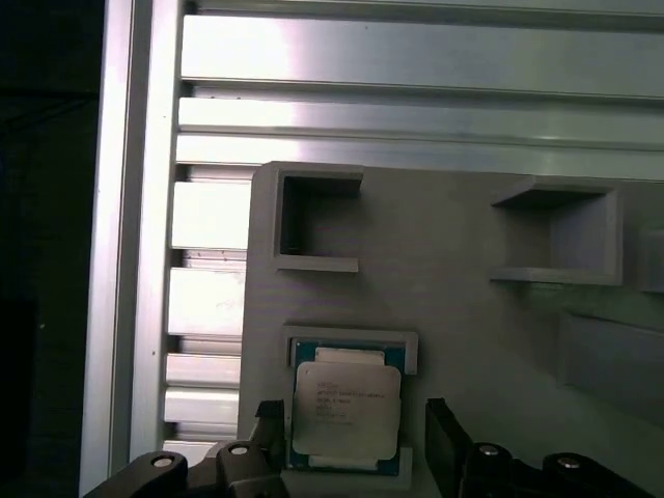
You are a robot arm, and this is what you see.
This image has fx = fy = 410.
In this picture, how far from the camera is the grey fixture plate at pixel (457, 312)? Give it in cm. approx. 18.4 cm
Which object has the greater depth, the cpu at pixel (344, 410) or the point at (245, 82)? the point at (245, 82)
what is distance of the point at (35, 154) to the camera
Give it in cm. approx. 103.6 cm
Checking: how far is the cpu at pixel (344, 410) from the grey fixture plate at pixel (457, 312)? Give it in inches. approx. 2.6 in
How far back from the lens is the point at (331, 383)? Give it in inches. approx. 6.6 in
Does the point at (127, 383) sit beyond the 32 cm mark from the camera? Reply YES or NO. NO
